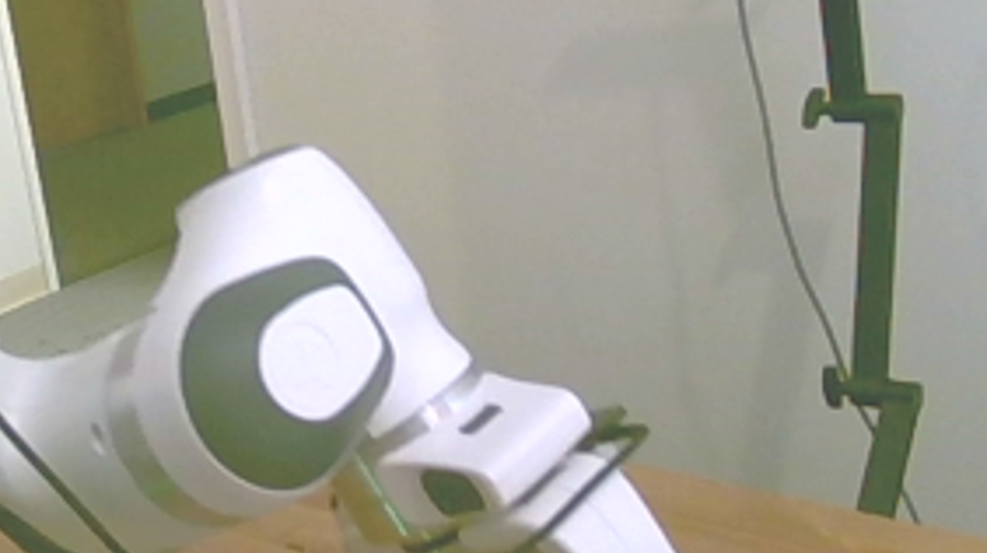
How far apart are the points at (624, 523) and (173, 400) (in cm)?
19.3
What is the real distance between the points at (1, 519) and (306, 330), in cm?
16.6
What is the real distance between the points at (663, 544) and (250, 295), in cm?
20.0
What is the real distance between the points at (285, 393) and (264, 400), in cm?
1.0
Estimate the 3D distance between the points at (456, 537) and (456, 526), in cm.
1.7
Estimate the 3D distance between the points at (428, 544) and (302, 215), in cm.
16.0
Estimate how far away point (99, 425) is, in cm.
55.7
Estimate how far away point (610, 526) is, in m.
0.564
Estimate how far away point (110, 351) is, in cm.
57.5
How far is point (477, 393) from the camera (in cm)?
61.7
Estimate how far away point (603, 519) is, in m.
0.564
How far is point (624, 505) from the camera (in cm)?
57.0
